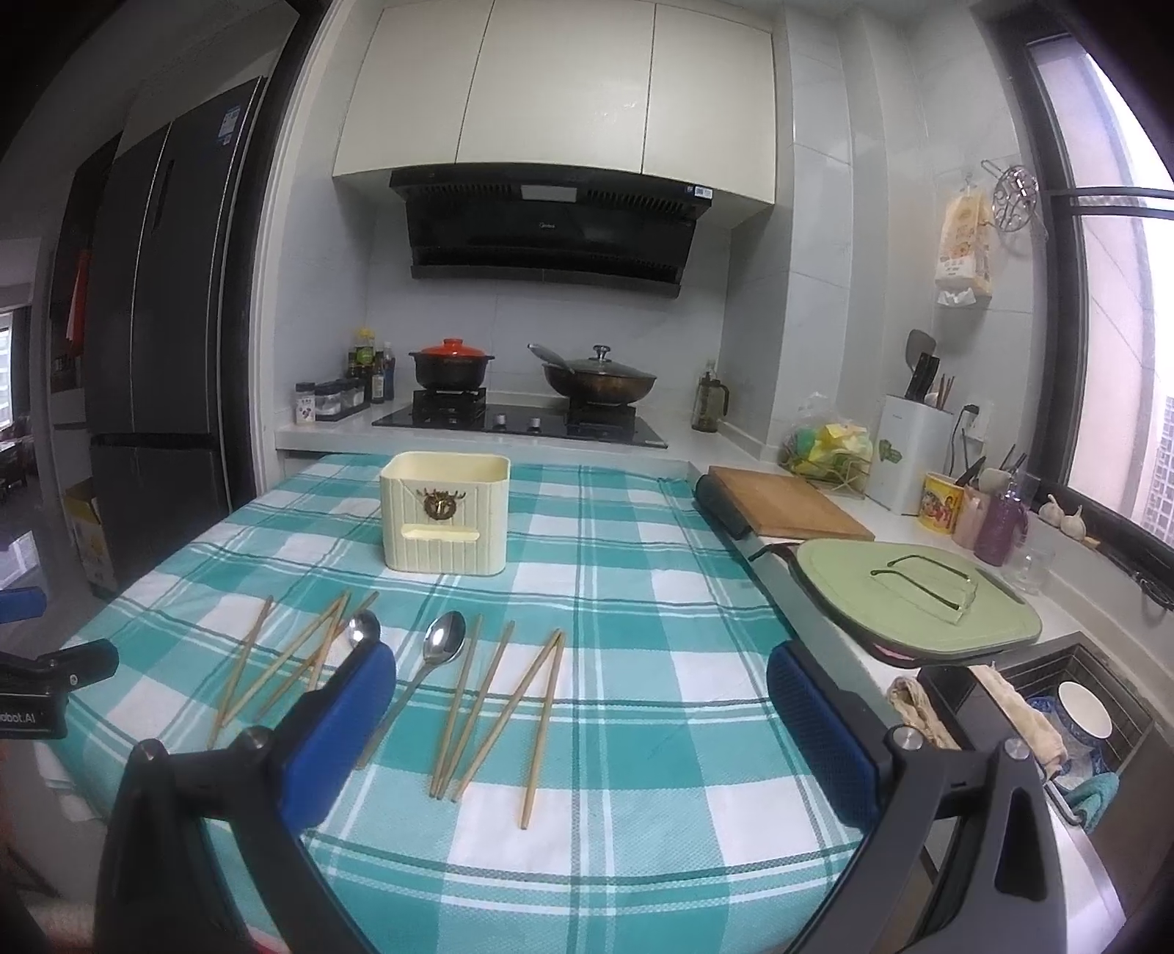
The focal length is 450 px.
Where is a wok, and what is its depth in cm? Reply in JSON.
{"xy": [596, 379], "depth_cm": 111.9}
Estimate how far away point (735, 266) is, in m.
1.295
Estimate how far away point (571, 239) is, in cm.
119.9
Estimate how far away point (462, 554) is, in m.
0.547
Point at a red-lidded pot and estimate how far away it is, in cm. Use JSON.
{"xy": [450, 365], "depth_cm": 115.1}
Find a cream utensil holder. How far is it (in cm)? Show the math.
Pixel: (446, 505)
Edges: (381, 510), (507, 515)
Span in pixels = sqrt((507 - 381)**2 + (515 - 510)**2) = 126 px
Real span ~ 15.7 cm
Depth = focal length * real span / span in pixels = 450 * 15.7 / 126 = 56.1 cm
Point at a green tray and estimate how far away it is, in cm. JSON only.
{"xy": [894, 614], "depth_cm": 39.1}
